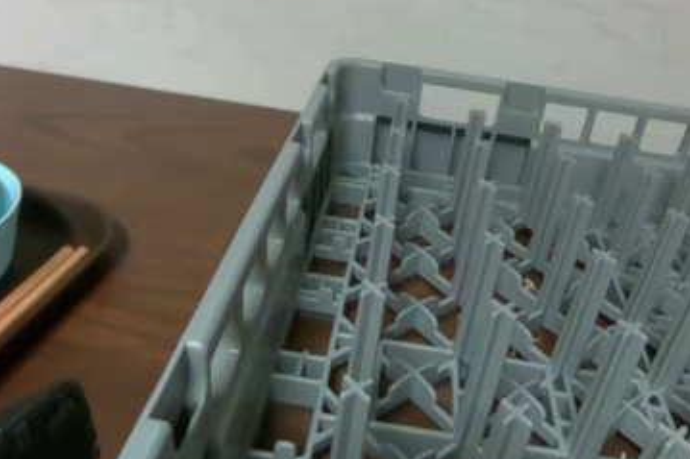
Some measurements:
- tool tip to the grey rack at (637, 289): 313 mm
